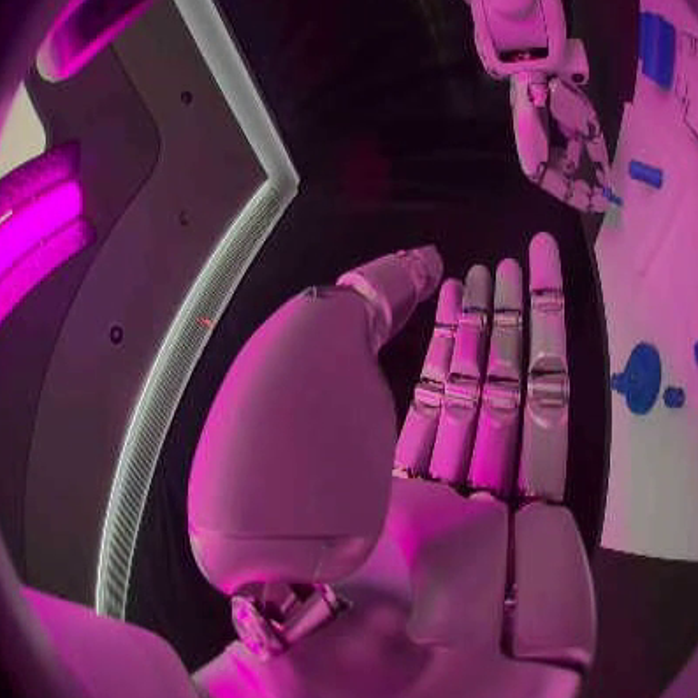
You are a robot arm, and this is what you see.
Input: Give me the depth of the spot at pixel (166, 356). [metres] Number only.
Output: 1.18
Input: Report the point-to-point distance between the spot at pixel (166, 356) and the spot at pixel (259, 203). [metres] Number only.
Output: 0.92
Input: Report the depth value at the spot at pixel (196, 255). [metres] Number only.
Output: 1.21
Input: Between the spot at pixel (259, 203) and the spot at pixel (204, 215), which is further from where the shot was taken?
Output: spot at pixel (259, 203)
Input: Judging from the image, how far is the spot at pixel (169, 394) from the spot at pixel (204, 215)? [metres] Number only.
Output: 0.85
